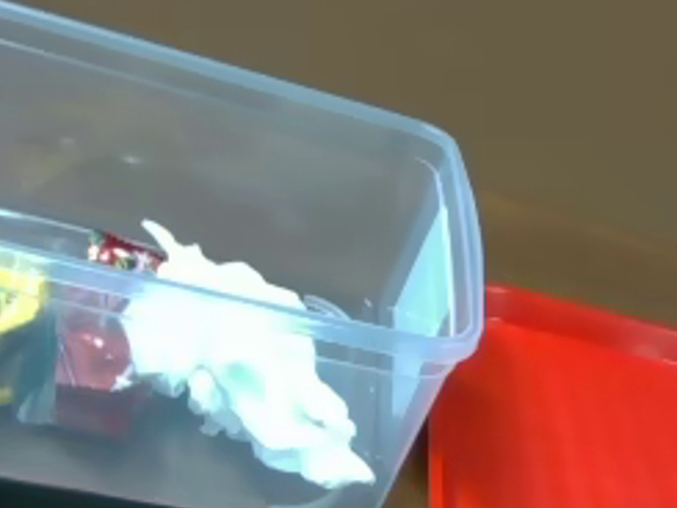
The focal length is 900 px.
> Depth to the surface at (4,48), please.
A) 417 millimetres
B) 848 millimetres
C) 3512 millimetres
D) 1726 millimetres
A)
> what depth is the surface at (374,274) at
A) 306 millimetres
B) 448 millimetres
B)
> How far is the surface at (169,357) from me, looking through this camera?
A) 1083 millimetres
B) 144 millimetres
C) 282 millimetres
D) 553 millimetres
C)
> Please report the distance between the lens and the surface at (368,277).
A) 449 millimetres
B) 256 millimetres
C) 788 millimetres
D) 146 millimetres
A)
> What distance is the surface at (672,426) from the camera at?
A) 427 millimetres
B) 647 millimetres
A)
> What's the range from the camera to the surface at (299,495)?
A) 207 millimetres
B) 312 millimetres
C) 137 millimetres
B)
